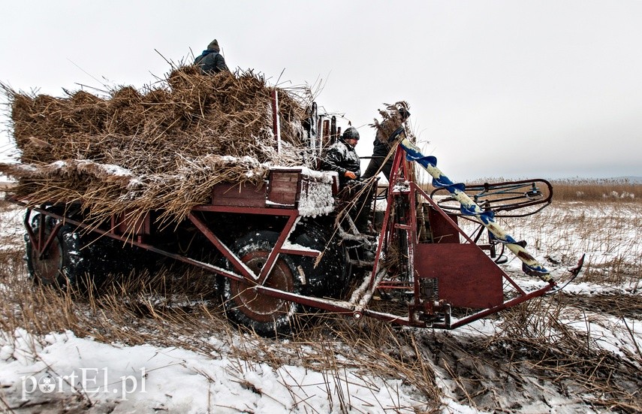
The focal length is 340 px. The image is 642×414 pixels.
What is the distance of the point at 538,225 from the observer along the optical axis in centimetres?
935

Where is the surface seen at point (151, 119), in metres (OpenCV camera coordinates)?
(-1.87, -0.96, 3.78)

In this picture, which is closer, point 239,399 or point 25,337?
point 239,399

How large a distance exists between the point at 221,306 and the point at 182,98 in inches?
89.3

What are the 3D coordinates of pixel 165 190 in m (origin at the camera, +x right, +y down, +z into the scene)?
(-1.49, -0.16, 3.30)

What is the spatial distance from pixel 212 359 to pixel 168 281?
2439mm

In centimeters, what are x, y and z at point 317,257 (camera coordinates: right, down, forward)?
(-3, 45, 306)

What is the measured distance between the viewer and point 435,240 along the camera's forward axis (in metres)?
4.05

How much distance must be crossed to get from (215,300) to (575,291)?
4616 mm

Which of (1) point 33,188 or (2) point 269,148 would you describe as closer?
(2) point 269,148

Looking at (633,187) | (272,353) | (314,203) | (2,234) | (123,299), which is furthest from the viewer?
(633,187)

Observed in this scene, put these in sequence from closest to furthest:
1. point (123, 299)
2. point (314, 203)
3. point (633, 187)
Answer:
point (314, 203) < point (123, 299) < point (633, 187)

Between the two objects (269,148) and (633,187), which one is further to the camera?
(633,187)

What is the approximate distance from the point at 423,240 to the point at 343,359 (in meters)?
1.80

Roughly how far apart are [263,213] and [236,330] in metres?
1.19

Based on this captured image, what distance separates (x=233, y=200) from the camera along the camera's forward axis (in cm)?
321

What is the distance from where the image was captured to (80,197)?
3611 millimetres

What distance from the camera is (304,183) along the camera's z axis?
10.0ft

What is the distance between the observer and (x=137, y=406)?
2.08m

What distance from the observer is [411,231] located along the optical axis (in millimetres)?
2924

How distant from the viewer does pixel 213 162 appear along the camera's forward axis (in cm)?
314

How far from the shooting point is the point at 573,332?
3.00m

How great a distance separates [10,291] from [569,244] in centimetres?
932
